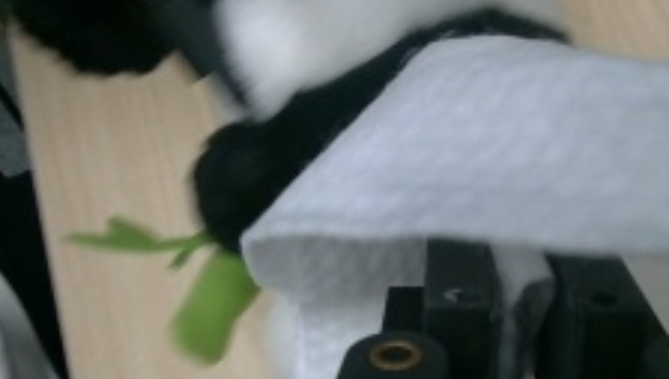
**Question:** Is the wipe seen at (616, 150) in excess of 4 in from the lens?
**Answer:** nope

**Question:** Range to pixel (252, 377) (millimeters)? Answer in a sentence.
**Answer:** From the viewpoint of this photo, pixel (252, 377) is 258 mm away.

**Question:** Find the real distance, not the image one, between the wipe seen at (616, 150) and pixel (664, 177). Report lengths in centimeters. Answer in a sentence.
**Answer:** The distance of the wipe seen at (616, 150) from pixel (664, 177) is about 0.7 cm.

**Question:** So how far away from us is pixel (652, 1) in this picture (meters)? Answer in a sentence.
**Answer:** Measured from the camera, pixel (652, 1) is 0.273 m away.

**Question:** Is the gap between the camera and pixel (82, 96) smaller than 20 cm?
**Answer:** nope

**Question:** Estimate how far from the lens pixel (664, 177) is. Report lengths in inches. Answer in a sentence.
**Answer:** From the viewpoint of this photo, pixel (664, 177) is 3.1 in away.

